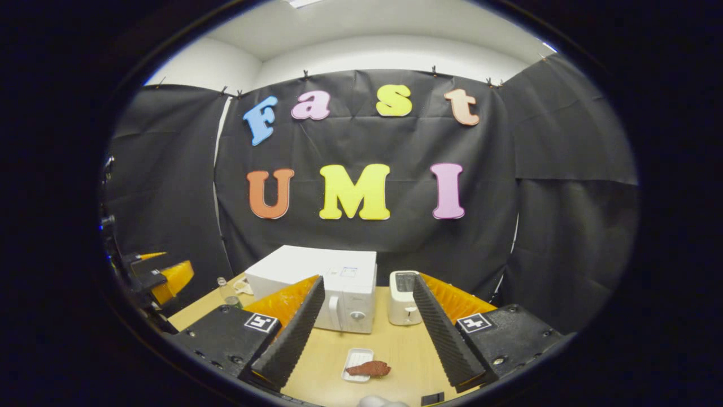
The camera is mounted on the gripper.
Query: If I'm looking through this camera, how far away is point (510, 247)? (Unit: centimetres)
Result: 79.4 cm
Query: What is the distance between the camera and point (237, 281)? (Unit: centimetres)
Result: 72.0 cm
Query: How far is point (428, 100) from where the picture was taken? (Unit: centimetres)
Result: 80.6 cm
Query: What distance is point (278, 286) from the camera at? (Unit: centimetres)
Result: 47.2 cm
